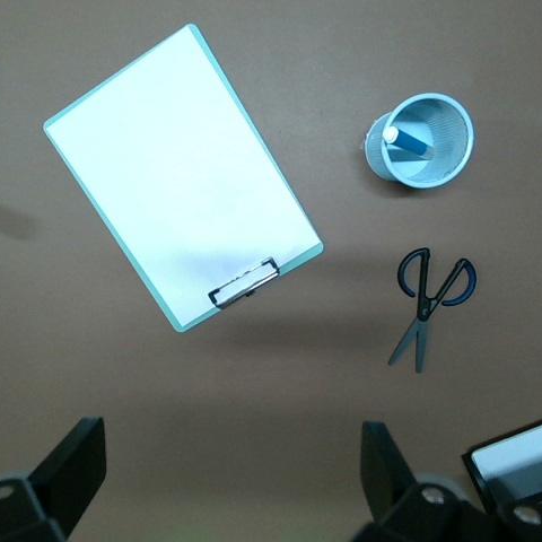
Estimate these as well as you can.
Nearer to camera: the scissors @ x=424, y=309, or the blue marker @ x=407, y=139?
The blue marker
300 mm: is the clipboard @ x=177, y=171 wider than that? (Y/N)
N
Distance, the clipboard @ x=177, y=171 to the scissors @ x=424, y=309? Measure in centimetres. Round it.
35 cm
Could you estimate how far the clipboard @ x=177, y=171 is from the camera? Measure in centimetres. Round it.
53 cm
